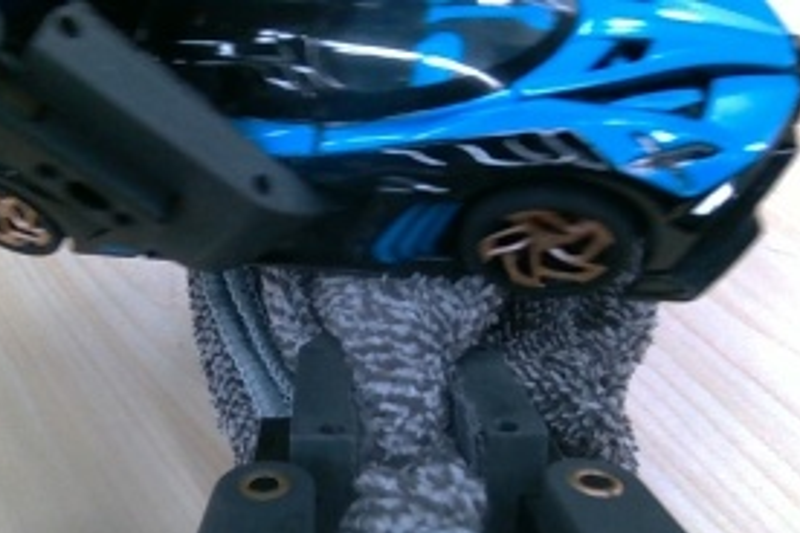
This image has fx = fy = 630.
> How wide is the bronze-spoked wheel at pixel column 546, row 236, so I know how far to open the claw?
about 0.9 in
